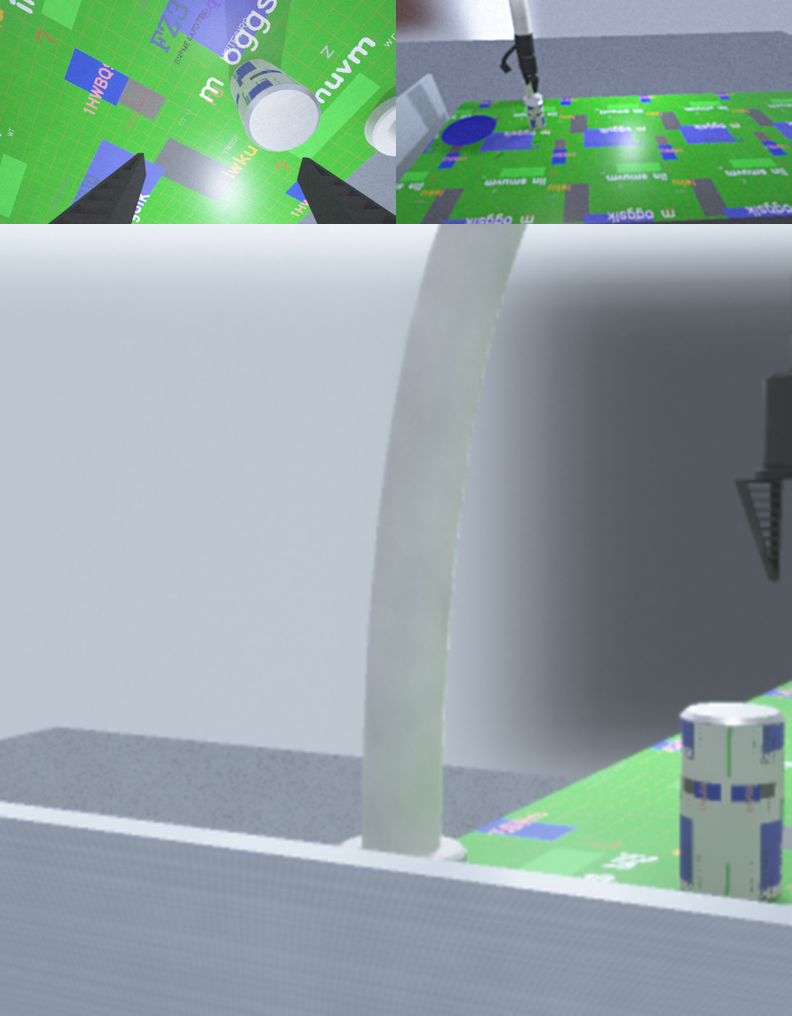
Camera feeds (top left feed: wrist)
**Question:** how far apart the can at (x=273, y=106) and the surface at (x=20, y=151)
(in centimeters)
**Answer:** 40 centimeters

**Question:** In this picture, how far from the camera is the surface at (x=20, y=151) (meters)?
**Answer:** 0.36 meters

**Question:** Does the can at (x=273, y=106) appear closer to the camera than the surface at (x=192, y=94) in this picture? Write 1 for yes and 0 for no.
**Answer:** 1

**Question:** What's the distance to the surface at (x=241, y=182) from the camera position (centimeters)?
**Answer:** 37 centimeters

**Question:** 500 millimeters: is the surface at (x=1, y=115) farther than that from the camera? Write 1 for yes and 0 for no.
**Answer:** 0

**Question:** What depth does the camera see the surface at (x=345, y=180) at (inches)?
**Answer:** 59 inches

